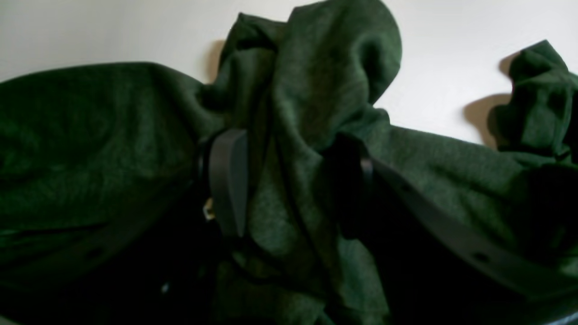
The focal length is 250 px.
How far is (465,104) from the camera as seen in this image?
0.167 metres

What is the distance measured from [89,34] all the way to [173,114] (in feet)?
0.312

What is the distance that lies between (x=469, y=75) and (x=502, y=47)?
0.030m

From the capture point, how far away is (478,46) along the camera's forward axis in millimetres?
167

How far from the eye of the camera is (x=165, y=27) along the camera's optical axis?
168 mm

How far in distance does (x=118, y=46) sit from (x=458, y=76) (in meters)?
0.231

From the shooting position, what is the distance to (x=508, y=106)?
16.4 centimetres

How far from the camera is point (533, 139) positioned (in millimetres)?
138

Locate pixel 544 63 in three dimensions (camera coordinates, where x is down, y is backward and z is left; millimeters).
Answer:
(-65, -158, -166)

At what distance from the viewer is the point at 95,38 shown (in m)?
0.165

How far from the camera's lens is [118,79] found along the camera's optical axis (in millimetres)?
140

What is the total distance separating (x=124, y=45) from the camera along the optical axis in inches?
6.56

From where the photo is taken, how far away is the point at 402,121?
16.6cm

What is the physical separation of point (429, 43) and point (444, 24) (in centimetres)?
1.6

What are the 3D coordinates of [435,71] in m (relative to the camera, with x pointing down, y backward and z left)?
(-0.061, -0.166, -0.098)

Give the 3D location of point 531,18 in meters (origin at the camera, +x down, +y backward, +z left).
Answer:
(-0.100, -0.167, -0.166)

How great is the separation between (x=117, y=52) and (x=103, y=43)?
0.036 feet

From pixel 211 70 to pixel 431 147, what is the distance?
0.481ft
